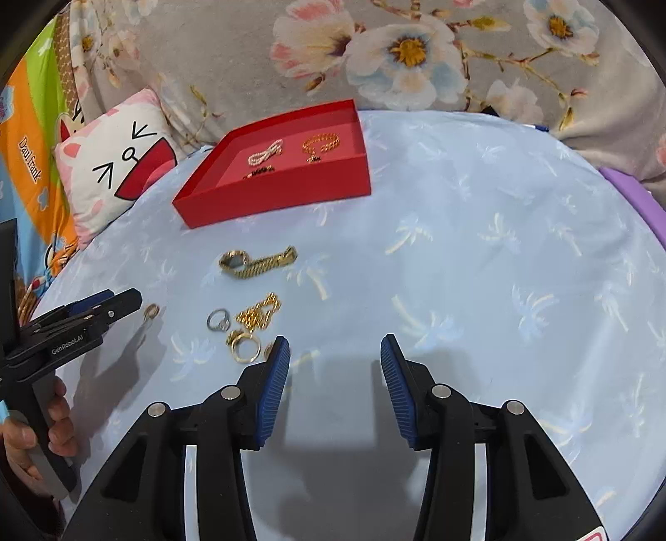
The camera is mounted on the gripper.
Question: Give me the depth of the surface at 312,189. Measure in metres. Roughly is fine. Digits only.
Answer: 0.26

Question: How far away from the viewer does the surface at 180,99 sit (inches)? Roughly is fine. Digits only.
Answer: 18

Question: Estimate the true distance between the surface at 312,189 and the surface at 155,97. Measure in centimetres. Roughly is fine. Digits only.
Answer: 68

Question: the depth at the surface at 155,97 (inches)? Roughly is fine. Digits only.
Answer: 18

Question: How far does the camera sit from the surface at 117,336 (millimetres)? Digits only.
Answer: 194

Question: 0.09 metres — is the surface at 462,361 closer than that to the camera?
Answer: no

